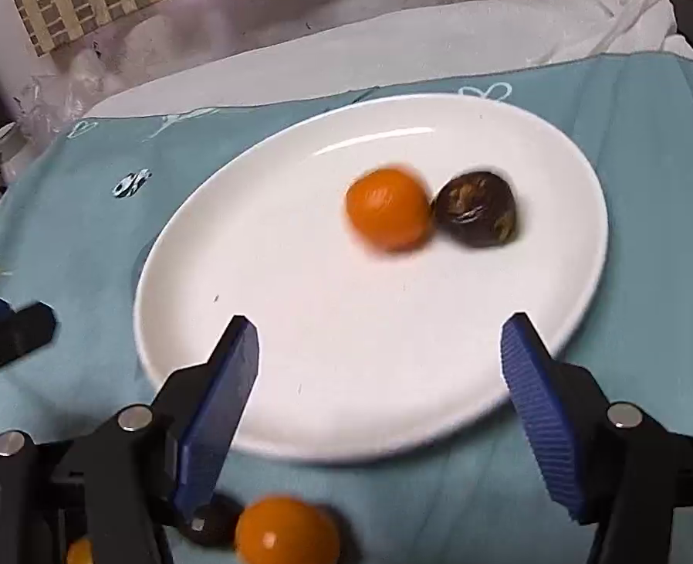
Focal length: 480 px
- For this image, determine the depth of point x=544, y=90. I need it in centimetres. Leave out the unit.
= 30
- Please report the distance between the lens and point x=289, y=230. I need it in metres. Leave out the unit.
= 0.30
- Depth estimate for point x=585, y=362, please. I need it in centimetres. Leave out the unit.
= 17
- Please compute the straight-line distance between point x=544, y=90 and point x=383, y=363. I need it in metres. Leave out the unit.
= 0.23
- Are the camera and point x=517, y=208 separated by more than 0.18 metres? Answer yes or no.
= Yes
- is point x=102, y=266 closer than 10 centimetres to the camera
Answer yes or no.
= No
